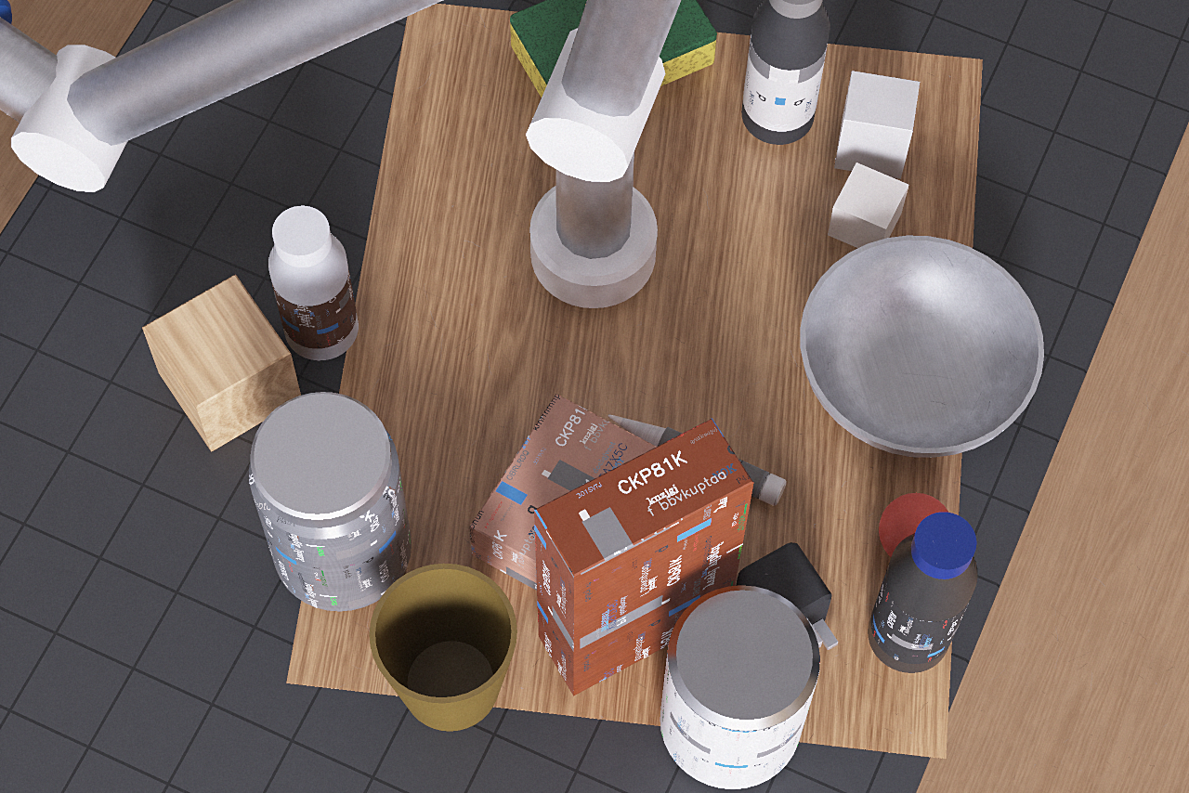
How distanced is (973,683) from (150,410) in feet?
3.744

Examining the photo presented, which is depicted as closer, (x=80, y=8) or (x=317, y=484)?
(x=317, y=484)

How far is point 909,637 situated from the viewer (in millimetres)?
1183

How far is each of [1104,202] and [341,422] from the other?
19.26 inches

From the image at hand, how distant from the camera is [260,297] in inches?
52.11

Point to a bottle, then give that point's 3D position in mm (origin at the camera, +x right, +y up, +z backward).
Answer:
[312,285], at (-150, 59, -1232)

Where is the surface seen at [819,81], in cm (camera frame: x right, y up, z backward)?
(13.0, 18.1, -133.2)

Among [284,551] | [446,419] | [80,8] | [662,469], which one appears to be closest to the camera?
[662,469]

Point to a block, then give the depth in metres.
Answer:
(867, 207), 1.315 metres

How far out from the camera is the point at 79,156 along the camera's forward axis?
124.1 centimetres

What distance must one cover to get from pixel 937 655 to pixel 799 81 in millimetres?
335

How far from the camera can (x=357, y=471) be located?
44.75 inches

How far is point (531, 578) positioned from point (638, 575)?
137mm

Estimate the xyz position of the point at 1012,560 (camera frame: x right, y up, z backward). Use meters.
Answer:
(0.411, -0.161, -2.274)

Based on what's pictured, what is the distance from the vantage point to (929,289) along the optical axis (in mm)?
1313

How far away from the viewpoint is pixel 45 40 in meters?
2.524

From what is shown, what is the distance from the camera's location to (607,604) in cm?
112.2

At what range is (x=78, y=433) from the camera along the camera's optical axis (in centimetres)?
128.6
